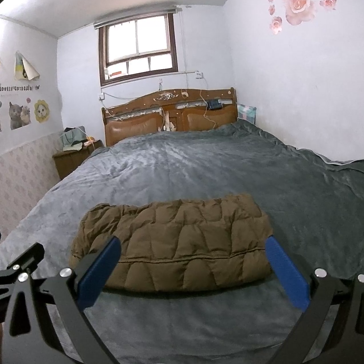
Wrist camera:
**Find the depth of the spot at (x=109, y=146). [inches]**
75.6 in

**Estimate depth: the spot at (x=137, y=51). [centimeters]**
185.9 cm

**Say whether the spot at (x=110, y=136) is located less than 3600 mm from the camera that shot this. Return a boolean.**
True

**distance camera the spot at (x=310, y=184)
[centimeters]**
65.7 cm

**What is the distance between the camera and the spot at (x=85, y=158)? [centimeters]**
187.4 cm

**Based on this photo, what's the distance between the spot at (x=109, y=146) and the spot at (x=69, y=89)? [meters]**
1.204 m

